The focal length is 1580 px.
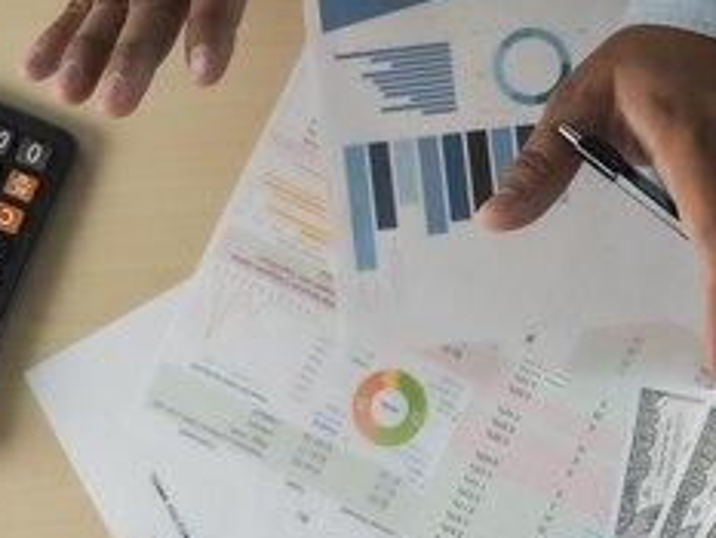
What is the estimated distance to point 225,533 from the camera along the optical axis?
855mm

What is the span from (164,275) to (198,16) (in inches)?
5.8

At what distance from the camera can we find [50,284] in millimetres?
890

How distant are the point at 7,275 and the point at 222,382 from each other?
0.41 feet

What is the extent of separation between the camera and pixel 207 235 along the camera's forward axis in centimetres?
88

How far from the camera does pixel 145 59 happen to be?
31.7 inches

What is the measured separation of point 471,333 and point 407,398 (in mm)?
49

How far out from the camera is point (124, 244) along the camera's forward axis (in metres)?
0.89

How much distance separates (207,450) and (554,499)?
0.62ft

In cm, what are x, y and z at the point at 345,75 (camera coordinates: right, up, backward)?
(-1, 10, -87)

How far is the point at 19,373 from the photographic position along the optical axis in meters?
0.88

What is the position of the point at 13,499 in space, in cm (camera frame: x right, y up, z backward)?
(-18, -12, -88)

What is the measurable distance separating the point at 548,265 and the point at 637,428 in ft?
0.33

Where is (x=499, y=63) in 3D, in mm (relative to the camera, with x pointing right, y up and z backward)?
(76, 110, -862)

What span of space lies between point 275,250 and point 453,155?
0.11 meters

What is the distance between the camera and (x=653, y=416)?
0.83 meters

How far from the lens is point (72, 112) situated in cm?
90

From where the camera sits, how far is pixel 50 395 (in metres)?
0.88
